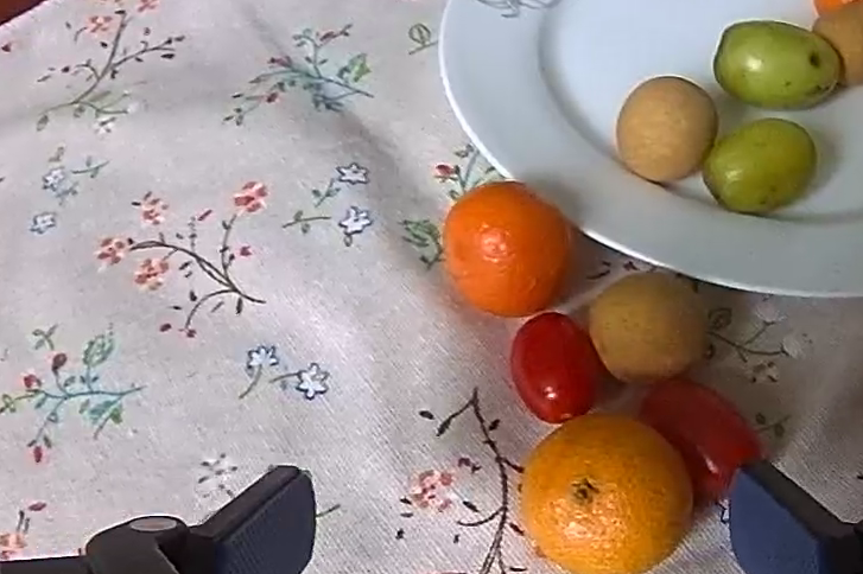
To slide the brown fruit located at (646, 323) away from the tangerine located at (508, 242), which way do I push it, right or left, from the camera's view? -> right
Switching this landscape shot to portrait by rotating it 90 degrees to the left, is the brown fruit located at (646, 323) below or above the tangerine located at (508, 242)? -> above
